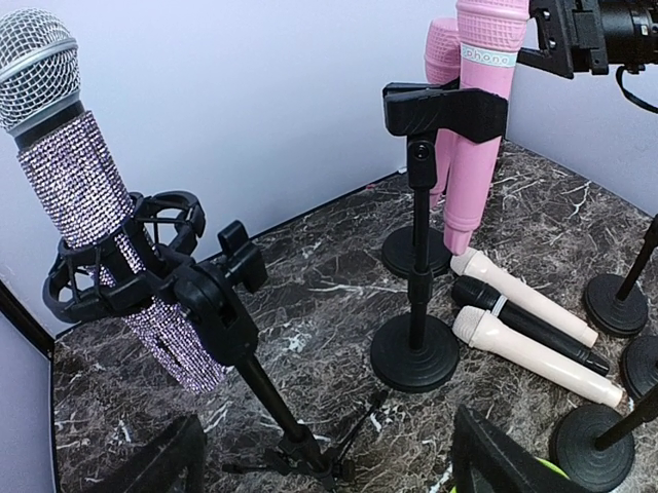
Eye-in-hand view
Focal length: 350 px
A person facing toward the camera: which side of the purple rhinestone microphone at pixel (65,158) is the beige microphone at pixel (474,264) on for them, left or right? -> left
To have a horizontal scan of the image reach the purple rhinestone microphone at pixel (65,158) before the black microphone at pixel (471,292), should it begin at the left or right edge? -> left
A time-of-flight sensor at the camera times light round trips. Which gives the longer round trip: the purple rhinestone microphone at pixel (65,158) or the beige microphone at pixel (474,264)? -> the beige microphone
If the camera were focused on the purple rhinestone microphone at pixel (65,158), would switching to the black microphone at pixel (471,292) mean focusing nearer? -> no
